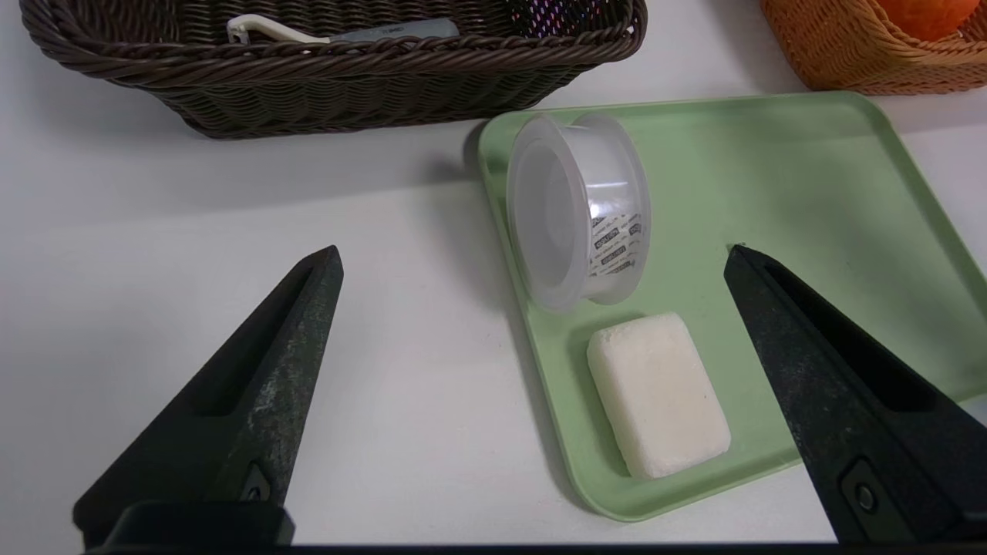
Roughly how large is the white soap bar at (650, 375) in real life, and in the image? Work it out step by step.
True size ≈ 8.3 cm
Opposite edges: (630, 321), (685, 468)
Size in the image = √((685 - 630)² + (468 - 321)²) = 157 px
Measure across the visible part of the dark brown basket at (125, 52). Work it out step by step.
True size ≈ 24.7 cm
Opposite edges: (70, 68), (589, 68)
Size in the image = 589 - 70 = 519 px
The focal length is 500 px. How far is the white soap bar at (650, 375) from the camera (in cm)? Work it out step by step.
Distance from the camera = focal length · true size / size in the image = 500 · 8.3 / 157 = 26.4 cm
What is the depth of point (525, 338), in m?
0.304
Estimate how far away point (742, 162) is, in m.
0.392
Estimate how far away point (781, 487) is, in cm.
30.3
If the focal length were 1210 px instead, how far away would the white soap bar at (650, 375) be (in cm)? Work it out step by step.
Distance from the camera = focal length · true size / size in the image = 1210 · 8.3 / 157 = 64.0 cm
